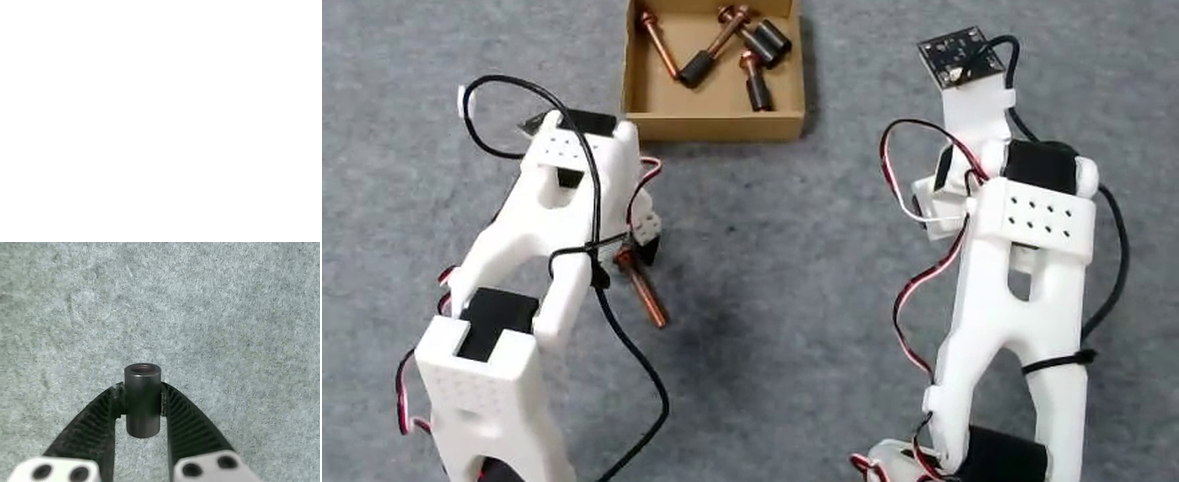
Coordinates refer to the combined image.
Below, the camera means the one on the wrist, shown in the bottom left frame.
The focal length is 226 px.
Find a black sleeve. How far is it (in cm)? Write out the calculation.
Position in the image: (143, 409)
Opposite edges: (143, 363), (143, 437)
Apparent size = 437 - 363 = 74 px
Physical size ≈ 4.3 cm
Distance = focal length × physical size / apparent size = 226 × 4.3 / 74 = 13.1 cm
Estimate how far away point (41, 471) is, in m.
0.07
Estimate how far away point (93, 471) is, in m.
0.07
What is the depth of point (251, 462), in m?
0.25
